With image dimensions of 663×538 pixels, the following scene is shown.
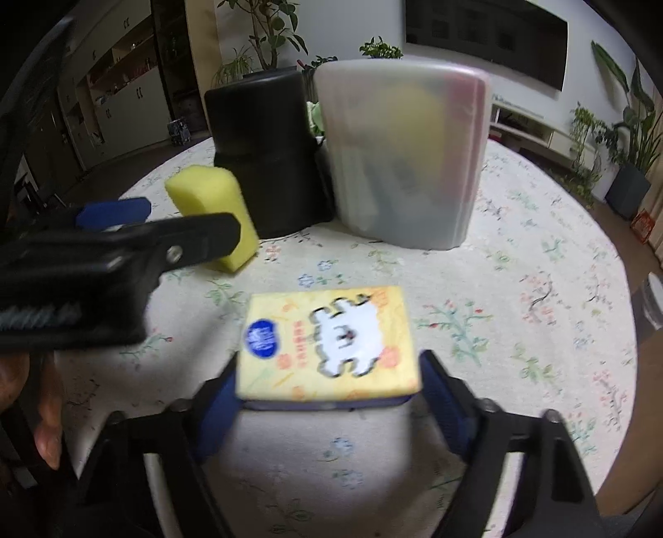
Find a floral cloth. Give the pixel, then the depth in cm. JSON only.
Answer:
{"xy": [517, 231], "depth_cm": 18.1}

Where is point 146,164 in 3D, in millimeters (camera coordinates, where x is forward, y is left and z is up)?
(1740, 1782, 1177)

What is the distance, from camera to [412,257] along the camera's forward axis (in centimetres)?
16.5

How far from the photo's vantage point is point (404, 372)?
93mm

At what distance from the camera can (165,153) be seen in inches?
72.73

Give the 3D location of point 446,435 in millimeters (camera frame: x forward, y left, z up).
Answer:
(73, -41, -53)

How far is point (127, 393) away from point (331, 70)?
22.1 cm

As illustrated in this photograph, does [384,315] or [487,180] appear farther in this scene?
[487,180]

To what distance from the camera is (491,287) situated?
146 millimetres

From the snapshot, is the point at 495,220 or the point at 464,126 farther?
the point at 495,220

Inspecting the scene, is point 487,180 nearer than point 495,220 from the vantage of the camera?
No

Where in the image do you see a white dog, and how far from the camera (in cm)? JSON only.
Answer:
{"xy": [331, 339], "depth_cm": 10.3}

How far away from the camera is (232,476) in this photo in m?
0.087

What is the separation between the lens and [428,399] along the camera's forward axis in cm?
9.5

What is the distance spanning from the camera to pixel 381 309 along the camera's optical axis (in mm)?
110

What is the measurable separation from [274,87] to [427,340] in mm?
167

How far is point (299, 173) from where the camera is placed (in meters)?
0.157

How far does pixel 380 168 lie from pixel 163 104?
293.4cm

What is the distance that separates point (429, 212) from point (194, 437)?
0.543ft
